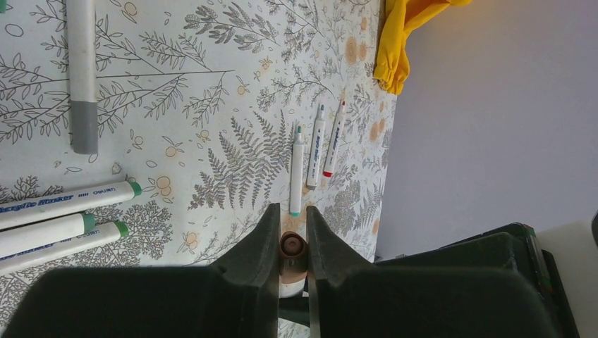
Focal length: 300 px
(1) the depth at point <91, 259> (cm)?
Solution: Looks like 19.7 cm.
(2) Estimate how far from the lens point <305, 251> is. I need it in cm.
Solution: Looks like 11.3 cm.
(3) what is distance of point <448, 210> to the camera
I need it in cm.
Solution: Estimated at 68.7 cm.
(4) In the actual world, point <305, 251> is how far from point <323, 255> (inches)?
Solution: I'd say 1.2 in.
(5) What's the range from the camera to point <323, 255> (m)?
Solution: Approximately 0.084 m.
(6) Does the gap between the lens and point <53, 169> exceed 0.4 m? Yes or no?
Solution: No.
